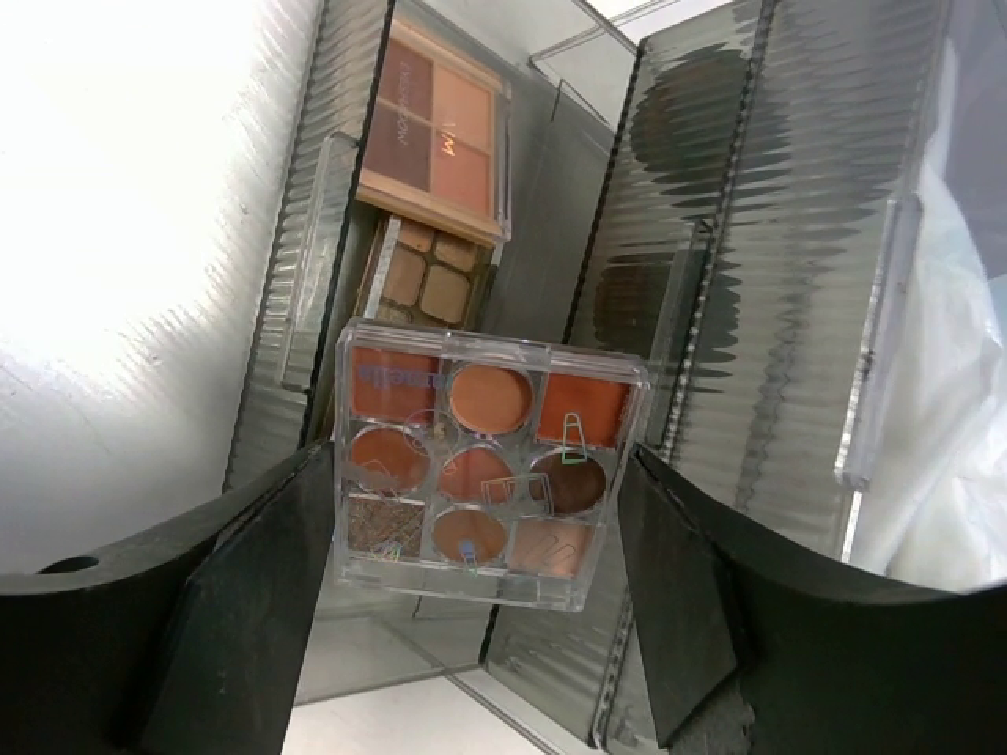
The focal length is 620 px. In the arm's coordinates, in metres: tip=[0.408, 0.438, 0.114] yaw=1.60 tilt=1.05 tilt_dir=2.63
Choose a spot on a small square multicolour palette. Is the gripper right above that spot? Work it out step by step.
Small square multicolour palette: at (483, 447)
Going straight down, the gripper lands at: (477, 455)
Gap right in the image ≈ -0.007 m
Gap up in the image ≈ 0.003 m
Image right, in the arm's axes = (cos(yaw), sin(yaw)) = (cos(1.60), sin(1.60)) = (-0.029, 1.000)
Image up, in the arm's axes = (-sin(yaw), cos(yaw)) = (-1.000, -0.029)
Move = gap right × image right + gap up × image up = -0.007 × (-0.029, 1.000) + 0.003 × (-1.000, -0.029) = (-0.003, -0.007) m
Goal = tip + move = (0.408, 0.438) + (-0.003, -0.007) = (0.405, 0.431) m
Distance to move = √((-0.003)² + (-0.007)²) = 0.008 m
Lined up (within 0.02 m)? 0.008 < 0.02, so yes
